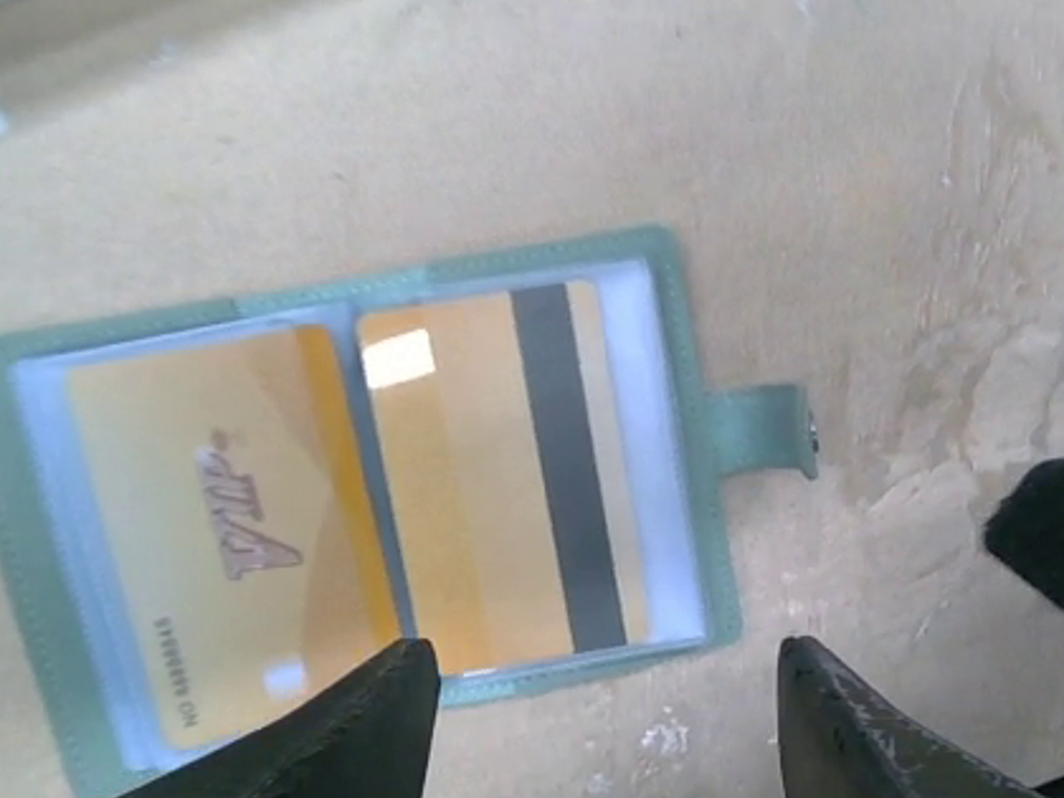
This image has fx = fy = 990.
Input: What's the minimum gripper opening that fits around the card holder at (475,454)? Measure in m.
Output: ~0.103 m.
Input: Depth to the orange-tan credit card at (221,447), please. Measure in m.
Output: ~0.221 m.
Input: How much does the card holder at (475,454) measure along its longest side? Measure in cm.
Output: ~18.9 cm.
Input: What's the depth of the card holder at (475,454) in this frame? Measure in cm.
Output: ~22.6 cm.
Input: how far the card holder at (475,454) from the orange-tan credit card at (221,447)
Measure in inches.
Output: ~2.2 in.
